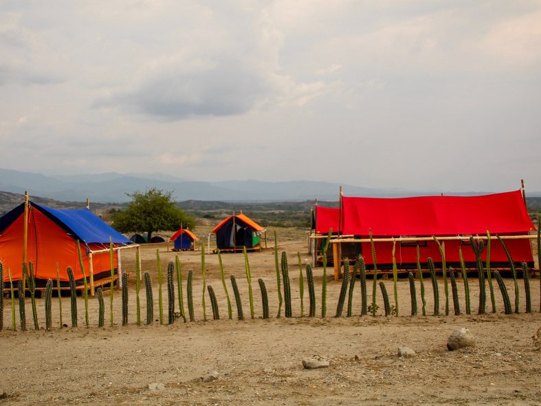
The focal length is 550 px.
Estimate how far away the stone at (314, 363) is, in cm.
696.9
